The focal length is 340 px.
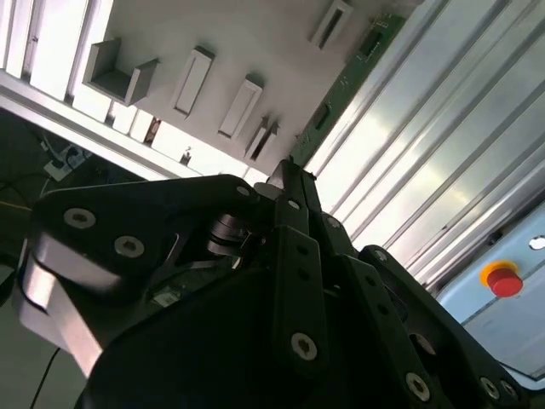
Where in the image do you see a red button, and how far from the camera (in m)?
(502, 279), 0.332 m

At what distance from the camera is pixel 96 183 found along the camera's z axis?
1.293 metres

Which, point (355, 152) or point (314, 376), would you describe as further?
point (355, 152)

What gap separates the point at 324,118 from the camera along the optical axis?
176 millimetres

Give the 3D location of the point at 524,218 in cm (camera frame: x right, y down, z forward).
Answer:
(24.8, 1.6, 32.7)

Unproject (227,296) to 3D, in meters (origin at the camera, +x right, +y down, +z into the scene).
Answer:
(-0.010, 0.022, 0.077)

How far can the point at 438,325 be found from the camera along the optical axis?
9.9 cm

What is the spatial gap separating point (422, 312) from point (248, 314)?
6.0 cm

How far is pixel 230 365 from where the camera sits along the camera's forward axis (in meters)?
0.063

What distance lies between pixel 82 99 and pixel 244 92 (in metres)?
0.157

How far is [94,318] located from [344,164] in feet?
0.963

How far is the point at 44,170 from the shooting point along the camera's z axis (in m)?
1.291

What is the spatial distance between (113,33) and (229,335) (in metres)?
0.292

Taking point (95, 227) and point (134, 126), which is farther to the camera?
point (134, 126)

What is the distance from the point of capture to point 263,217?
0.401 ft

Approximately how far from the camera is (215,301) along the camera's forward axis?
0.074 m

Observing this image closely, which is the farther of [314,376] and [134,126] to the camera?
[134,126]

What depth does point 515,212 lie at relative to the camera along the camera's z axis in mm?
350
